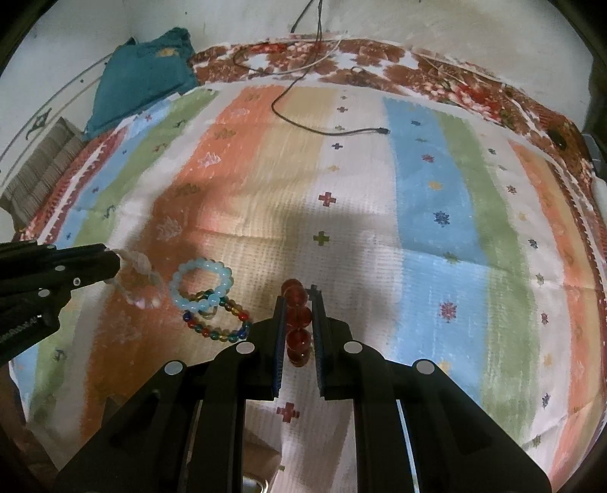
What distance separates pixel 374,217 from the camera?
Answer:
The range from the camera to pixel 374,217 is 0.248 m.
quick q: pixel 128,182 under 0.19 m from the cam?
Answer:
no
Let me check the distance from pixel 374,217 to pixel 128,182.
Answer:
From pixel 374,217 to pixel 128,182 it is 0.386 m.
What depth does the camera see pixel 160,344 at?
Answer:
Pixel 160,344 lies at roughly 0.186 m from the camera.
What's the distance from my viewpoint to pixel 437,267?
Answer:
The photo places pixel 437,267 at a depth of 0.210 m.
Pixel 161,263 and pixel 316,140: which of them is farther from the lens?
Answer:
Measured from the camera, the farther of pixel 161,263 and pixel 316,140 is pixel 316,140.
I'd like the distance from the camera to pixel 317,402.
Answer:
Measured from the camera, pixel 317,402 is 0.163 m away.
